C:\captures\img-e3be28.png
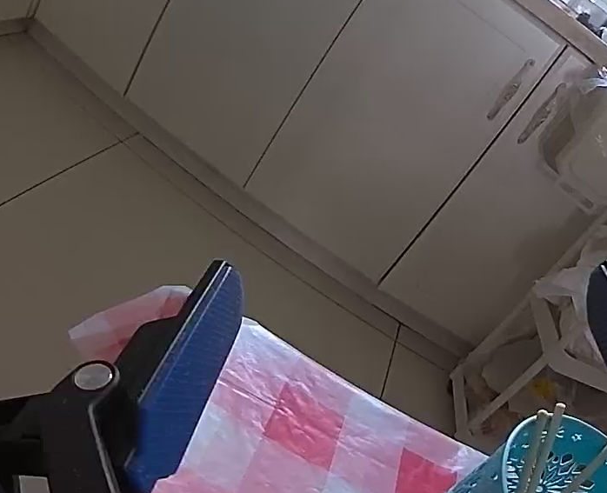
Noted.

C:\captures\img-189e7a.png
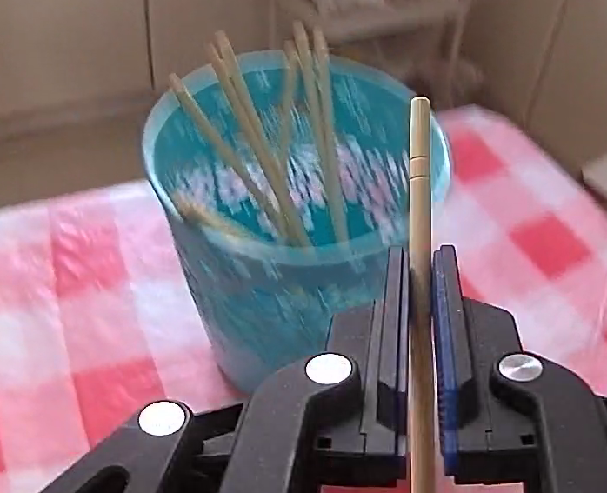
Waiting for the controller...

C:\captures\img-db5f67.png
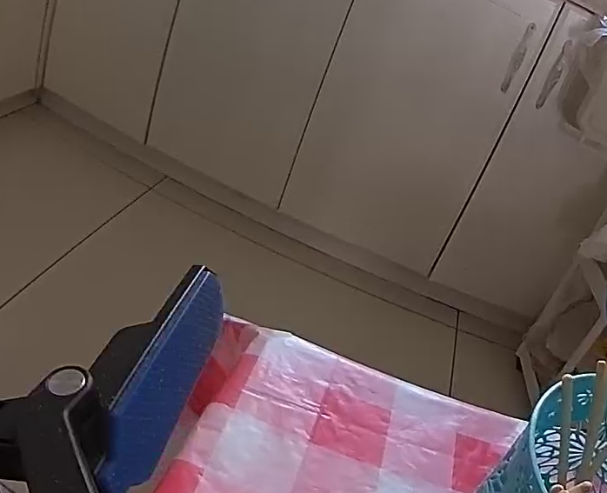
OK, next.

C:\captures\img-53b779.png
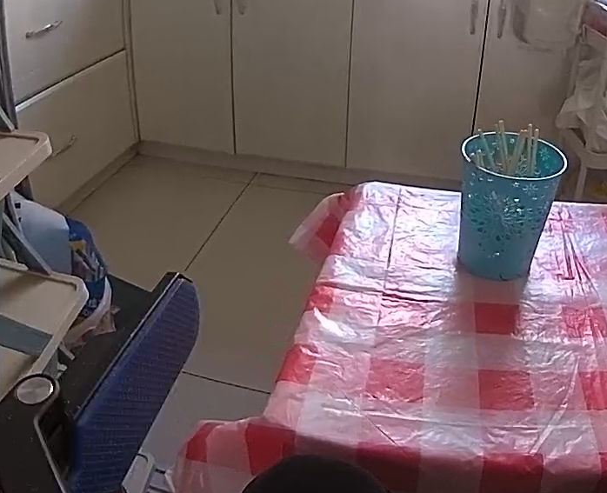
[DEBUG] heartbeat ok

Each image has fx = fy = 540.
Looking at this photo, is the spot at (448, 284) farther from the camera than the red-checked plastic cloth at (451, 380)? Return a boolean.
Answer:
True
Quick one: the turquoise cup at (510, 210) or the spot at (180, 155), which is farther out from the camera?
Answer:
spot at (180, 155)
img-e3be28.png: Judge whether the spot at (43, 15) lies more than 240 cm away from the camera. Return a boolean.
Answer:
False
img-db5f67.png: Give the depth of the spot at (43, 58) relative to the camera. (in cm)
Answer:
125.0
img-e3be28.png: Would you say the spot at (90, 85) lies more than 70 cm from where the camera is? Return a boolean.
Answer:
True
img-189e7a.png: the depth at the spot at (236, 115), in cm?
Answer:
25.8
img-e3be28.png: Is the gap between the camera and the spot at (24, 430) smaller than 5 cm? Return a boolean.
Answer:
False
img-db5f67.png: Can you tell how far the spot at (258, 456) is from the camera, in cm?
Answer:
34.6
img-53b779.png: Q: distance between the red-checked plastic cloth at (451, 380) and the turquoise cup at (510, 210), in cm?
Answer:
21.1
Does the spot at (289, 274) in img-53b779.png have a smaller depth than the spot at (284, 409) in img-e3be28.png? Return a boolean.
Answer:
False
